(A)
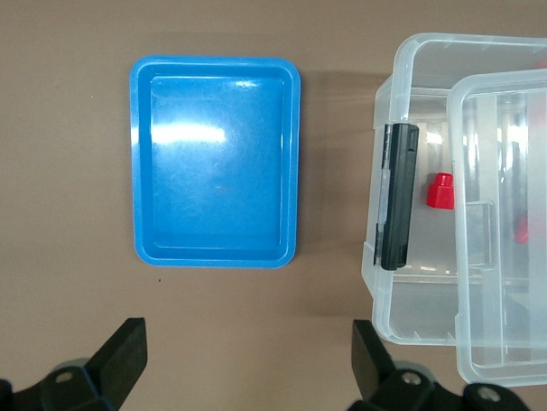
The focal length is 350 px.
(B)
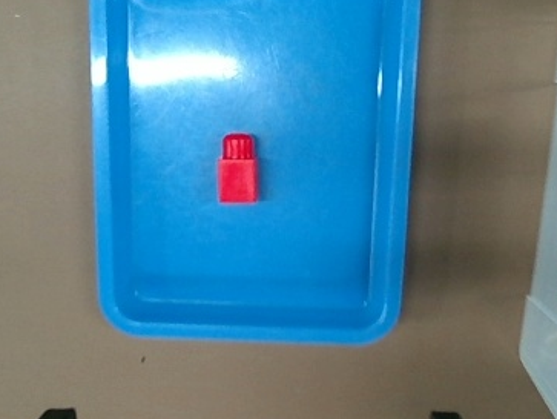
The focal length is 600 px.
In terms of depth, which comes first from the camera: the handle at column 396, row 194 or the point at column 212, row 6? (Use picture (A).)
the handle at column 396, row 194
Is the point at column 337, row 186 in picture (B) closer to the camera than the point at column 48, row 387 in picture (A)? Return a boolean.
false
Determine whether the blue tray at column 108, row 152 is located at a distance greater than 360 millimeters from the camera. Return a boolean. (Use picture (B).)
true
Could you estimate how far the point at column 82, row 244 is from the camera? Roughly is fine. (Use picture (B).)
546 millimeters
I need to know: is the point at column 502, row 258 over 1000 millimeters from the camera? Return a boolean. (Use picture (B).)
false
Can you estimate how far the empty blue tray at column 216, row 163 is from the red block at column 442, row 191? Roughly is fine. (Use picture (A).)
368 millimeters
